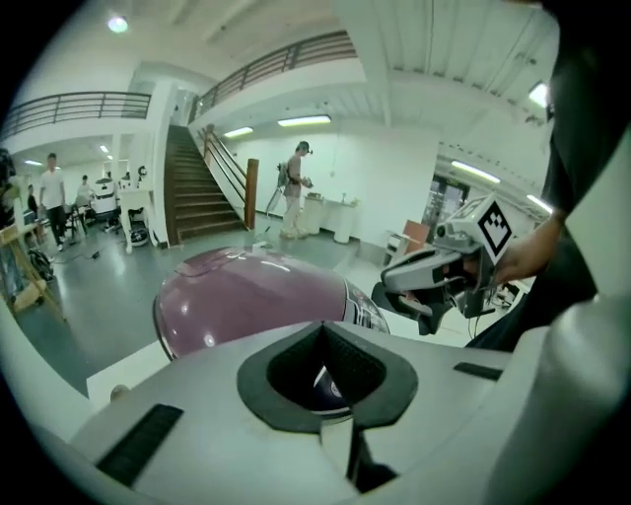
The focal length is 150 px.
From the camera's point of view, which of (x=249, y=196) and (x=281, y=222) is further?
(x=281, y=222)

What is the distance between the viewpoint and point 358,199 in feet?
8.419

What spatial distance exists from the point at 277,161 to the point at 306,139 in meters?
0.936

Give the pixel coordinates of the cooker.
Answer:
(246, 291)

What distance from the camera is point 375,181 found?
2606mm

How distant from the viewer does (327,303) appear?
0.187 m

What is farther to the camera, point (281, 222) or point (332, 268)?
point (281, 222)

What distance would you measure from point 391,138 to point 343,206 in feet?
5.363

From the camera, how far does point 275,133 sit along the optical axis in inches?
125.47

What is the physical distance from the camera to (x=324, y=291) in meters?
0.205

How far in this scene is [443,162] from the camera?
2744mm

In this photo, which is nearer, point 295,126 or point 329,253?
point 329,253

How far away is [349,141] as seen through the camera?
257.4 cm

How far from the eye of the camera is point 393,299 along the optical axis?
114.7 cm

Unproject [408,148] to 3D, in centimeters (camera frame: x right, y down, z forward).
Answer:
(164.1, -187.2, 215.6)

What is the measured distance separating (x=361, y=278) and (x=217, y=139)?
422.6 centimetres

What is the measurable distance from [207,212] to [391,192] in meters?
3.455

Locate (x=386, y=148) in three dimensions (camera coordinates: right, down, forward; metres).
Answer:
(1.276, -1.919, 2.321)
